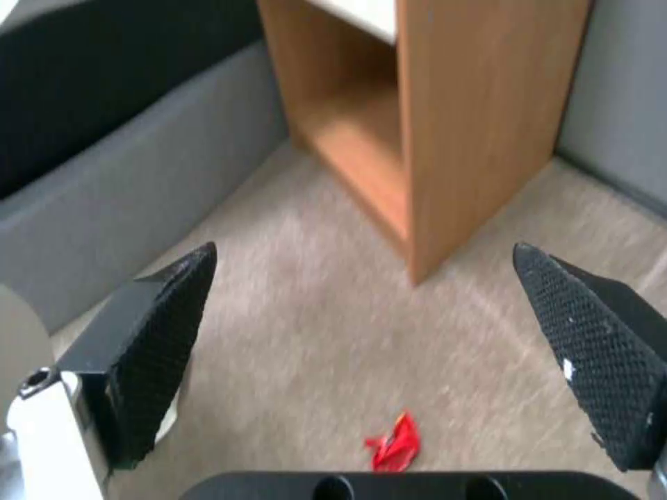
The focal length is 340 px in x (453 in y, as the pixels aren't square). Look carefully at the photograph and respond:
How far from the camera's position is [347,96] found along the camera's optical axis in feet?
2.28

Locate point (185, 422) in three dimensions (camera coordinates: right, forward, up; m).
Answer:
(-0.192, 0.435, -0.170)

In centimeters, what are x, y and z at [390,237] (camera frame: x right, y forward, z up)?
(8.7, 52.3, 1.3)

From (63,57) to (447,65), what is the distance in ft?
1.59

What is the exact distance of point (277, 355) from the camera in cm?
46.3

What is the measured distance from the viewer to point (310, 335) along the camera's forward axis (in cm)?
47.0

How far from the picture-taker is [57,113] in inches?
18.20

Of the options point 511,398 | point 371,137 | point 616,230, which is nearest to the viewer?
point 511,398

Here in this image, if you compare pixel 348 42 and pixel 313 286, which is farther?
pixel 348 42

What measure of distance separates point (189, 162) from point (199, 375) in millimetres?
277

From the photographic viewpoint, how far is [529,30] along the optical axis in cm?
38.7

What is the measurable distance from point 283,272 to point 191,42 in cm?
31.1

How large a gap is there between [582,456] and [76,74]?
704 millimetres

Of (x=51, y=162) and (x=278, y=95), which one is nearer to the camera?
(x=51, y=162)

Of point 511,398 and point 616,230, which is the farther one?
point 616,230

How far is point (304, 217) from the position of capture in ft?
1.97

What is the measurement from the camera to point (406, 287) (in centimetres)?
48.6

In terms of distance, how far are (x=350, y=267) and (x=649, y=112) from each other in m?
0.44

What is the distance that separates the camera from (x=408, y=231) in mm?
434

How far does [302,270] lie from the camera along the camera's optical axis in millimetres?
536

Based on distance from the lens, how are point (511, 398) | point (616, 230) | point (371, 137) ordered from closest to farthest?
1. point (511, 398)
2. point (616, 230)
3. point (371, 137)

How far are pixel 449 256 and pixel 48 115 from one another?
0.58 meters

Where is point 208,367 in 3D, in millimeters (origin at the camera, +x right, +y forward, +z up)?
(-176, 471, -125)
